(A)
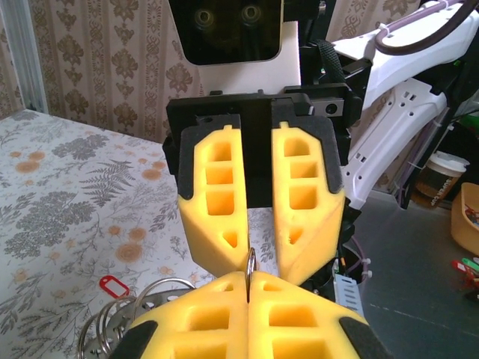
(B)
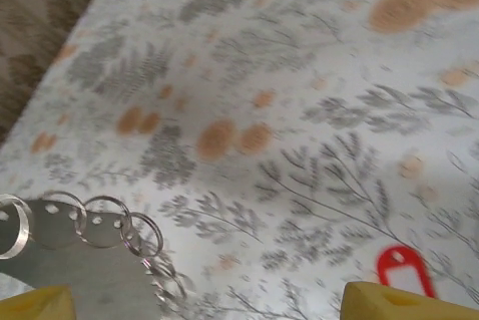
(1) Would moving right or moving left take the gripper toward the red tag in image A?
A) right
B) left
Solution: B
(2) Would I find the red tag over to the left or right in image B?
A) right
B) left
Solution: A
